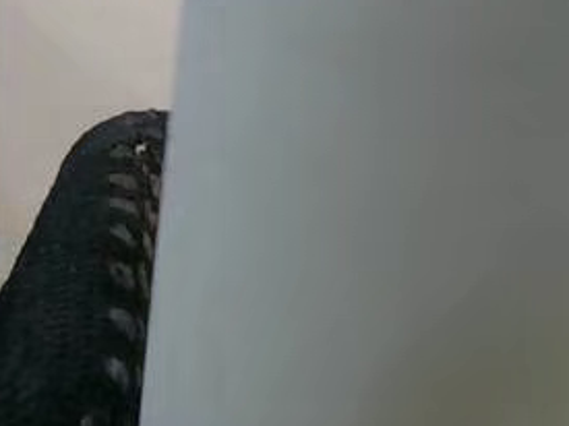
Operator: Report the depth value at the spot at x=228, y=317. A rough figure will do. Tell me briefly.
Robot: The distance from the camera to the spot at x=228, y=317 is 0.06 m.
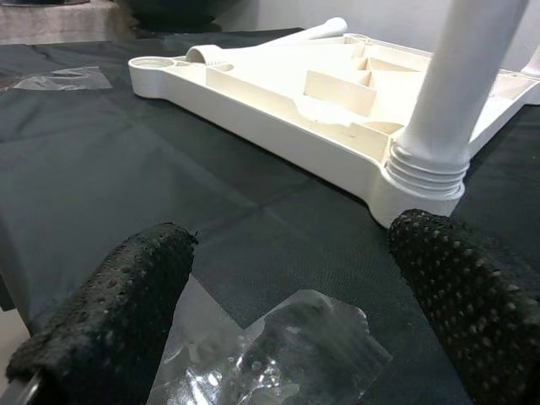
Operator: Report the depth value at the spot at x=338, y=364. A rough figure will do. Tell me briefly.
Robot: The distance from the camera to the spot at x=338, y=364 is 0.14 m.
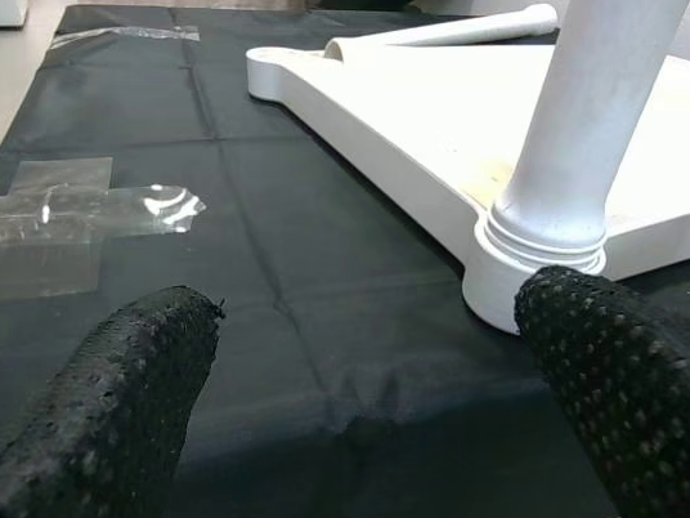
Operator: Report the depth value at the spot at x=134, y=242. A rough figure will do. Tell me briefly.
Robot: The distance from the camera to the spot at x=134, y=242 is 0.24 m.
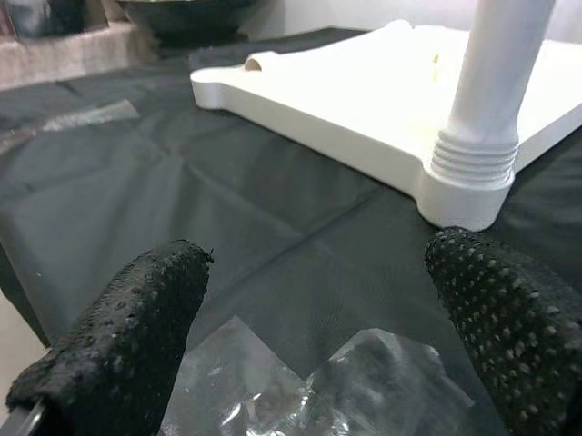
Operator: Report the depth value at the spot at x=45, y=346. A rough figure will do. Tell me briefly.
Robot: The distance from the camera to the spot at x=45, y=346 is 0.17 m.
